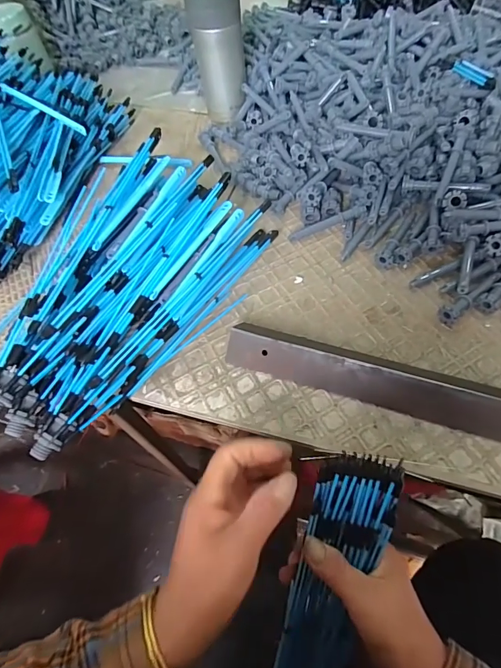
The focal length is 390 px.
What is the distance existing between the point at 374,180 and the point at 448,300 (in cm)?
16.4

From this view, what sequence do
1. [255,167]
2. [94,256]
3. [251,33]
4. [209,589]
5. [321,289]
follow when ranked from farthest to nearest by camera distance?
[251,33] → [255,167] → [321,289] → [94,256] → [209,589]

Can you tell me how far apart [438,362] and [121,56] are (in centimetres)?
75.8

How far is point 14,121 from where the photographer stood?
1.629ft

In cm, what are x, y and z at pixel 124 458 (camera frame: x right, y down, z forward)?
(-32.7, 32.5, 106.4)

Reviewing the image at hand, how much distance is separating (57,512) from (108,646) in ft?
3.23

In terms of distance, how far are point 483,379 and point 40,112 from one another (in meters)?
0.61

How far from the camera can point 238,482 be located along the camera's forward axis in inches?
12.42

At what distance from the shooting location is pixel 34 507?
42.30 inches

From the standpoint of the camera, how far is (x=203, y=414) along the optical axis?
0.37 metres

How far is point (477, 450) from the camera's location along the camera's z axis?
32.1 centimetres

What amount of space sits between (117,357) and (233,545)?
19.1cm

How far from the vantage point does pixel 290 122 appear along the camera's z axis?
1.700 ft

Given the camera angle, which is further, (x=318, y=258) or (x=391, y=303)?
(x=318, y=258)

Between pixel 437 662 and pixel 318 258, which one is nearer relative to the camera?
pixel 437 662

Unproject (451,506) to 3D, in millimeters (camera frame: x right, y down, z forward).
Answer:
(451, 385, 873)

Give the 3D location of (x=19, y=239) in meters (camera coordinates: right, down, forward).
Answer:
(-0.265, -0.110, 0.467)

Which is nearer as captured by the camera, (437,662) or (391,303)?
(437,662)

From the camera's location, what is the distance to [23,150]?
0.49m

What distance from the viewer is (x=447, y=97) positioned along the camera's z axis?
45.3 centimetres

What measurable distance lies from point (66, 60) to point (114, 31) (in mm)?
104

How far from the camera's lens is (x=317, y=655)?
13.99 inches

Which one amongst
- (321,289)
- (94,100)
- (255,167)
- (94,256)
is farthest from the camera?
(94,100)
